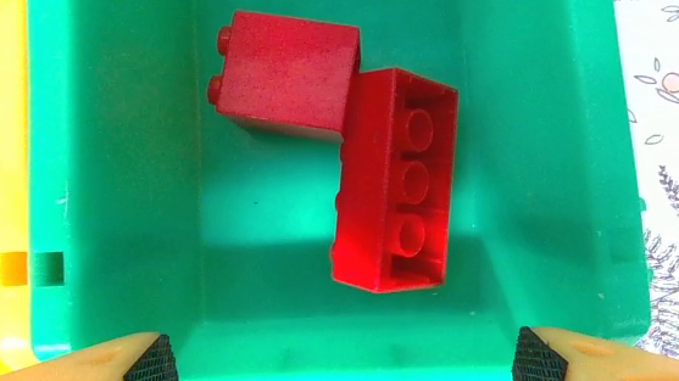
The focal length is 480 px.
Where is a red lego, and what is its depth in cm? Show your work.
Pixel: (393, 201)
Edge pixels: (384, 291), (407, 72)
Size in pixels = sqrt((407 - 384)^2 + (291 - 72)^2) = 220 px
Real size ≈ 6.4 cm
Depth = focal length * real size / size in pixels = 480 * 6.4 / 220 = 14.0 cm
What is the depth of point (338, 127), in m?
0.14
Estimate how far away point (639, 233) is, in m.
0.09
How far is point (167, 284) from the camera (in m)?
0.14
